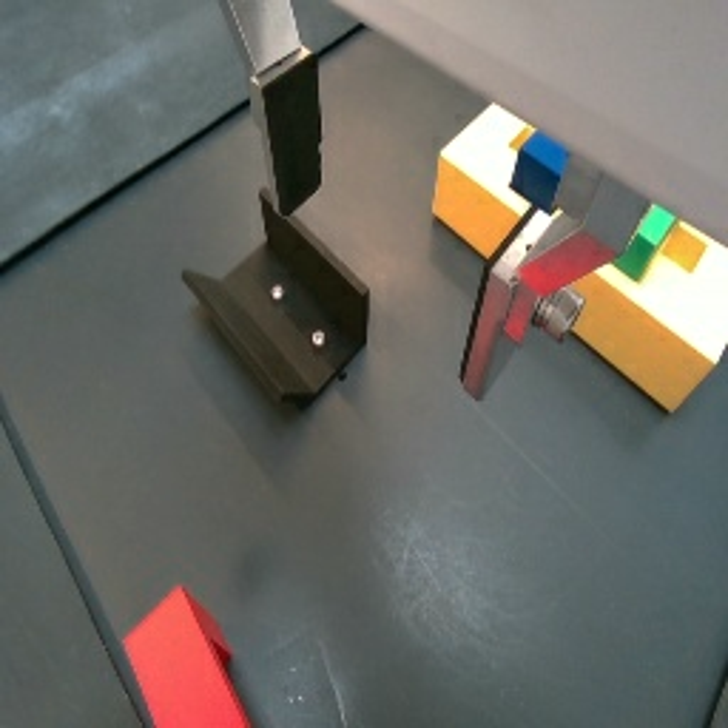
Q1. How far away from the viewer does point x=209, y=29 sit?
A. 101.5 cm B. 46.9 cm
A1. B. 46.9 cm

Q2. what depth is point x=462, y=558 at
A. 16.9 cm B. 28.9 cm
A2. B. 28.9 cm

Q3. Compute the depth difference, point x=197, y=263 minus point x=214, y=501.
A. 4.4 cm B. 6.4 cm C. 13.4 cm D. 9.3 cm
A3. D. 9.3 cm

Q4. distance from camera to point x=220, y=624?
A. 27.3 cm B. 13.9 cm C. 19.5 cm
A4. A. 27.3 cm

